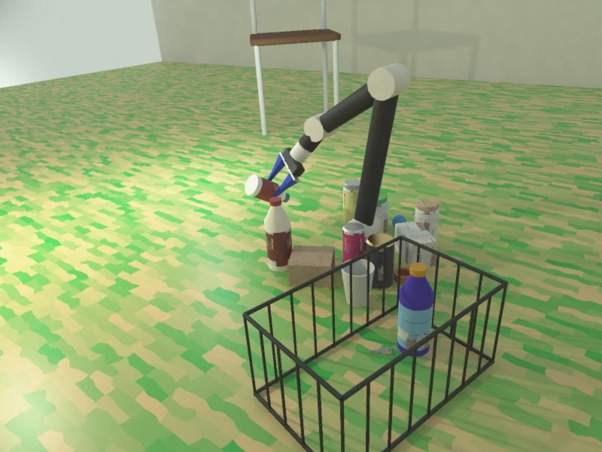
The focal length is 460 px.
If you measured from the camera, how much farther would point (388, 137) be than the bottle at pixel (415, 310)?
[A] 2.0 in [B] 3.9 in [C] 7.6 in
[C]
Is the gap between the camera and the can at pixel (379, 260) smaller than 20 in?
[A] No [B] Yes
[A]
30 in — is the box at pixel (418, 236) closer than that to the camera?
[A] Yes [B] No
[B]
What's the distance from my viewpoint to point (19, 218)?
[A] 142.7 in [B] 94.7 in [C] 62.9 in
[C]
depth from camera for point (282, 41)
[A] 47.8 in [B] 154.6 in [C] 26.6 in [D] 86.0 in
[D]
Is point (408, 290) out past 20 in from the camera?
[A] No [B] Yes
[B]
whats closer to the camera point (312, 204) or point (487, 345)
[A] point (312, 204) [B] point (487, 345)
[B]
